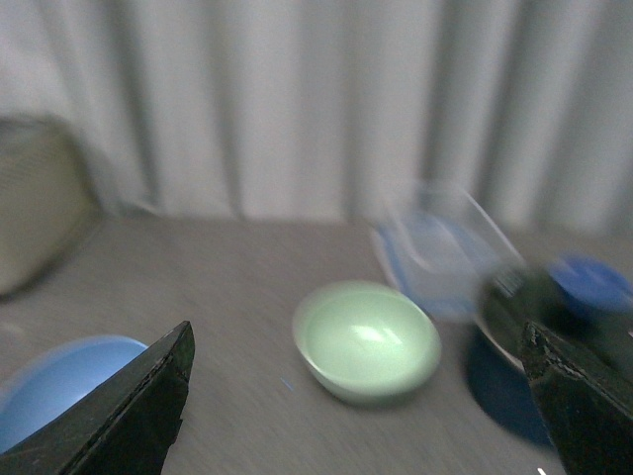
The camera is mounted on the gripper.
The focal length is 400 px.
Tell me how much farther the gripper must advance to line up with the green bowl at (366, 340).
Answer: 24.7 centimeters in the pointing direction.
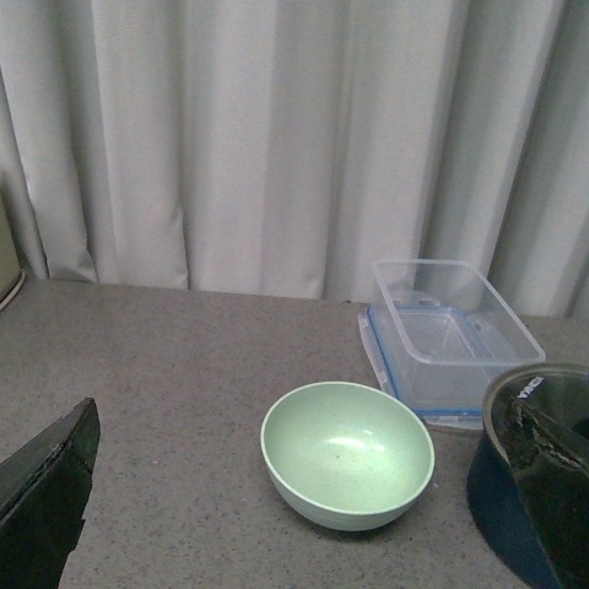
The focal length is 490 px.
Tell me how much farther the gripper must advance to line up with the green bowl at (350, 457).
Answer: 22.8 centimeters in the pointing direction.
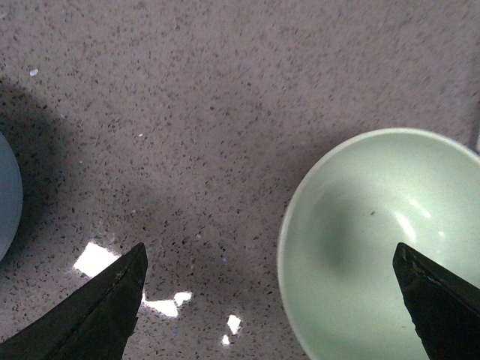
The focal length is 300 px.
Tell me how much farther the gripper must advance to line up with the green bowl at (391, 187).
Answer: 8.1 centimeters in the pointing direction.
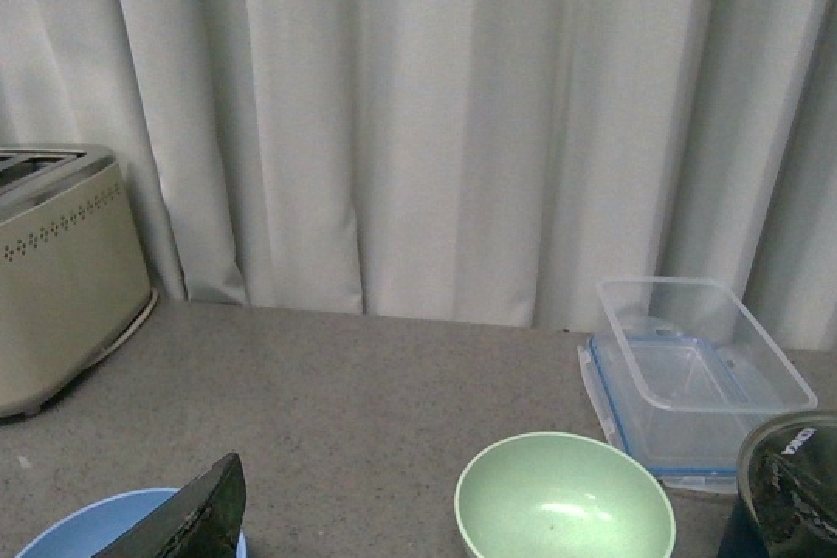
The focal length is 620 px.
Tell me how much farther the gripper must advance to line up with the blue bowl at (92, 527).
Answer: 19.0 centimeters in the pointing direction.
